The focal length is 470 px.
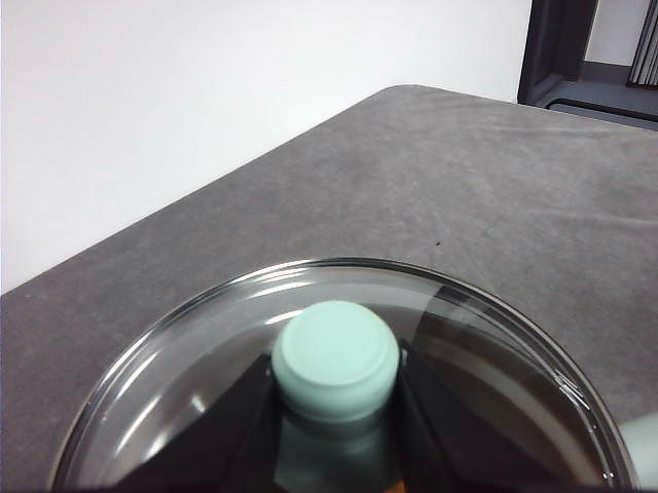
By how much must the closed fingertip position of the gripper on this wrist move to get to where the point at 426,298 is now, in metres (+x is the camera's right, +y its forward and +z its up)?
(0.034, 0.061, 0.009)

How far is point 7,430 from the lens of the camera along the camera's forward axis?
12.53 inches

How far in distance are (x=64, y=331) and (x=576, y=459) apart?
0.388 meters

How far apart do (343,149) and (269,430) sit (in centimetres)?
55.2

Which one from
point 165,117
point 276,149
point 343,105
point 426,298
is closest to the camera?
point 426,298

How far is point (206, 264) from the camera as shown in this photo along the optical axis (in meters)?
0.449

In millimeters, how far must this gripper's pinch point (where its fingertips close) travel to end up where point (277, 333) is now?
54

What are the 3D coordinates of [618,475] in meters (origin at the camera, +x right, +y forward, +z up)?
(0.079, 0.131, -0.064)

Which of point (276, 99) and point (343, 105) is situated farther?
point (343, 105)

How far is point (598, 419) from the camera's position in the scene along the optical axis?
0.142m

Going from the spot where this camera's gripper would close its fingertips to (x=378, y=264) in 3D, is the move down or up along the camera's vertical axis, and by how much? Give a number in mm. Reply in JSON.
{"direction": "up", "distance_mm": 22}

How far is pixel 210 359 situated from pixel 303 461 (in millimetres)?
70

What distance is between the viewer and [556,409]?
6.01 inches

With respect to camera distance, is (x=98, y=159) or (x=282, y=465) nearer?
(x=282, y=465)

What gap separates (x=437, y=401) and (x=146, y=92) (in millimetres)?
478

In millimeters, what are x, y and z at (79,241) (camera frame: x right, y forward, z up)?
(-259, 473, 5)

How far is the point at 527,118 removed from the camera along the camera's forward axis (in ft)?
2.181

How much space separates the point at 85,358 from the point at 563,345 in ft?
1.197

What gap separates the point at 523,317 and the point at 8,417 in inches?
13.72

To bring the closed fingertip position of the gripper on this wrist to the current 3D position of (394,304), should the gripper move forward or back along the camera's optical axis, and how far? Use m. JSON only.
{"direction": "forward", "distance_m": 0.062}

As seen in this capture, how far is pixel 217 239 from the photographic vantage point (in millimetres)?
478

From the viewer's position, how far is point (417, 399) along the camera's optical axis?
89mm

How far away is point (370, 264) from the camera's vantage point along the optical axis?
0.193 m

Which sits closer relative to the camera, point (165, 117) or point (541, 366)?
point (541, 366)

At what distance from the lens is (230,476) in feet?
0.245

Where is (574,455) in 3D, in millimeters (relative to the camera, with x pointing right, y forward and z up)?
(72, 142, -64)

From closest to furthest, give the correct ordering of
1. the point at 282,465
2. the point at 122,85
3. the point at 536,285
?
the point at 282,465 < the point at 536,285 < the point at 122,85
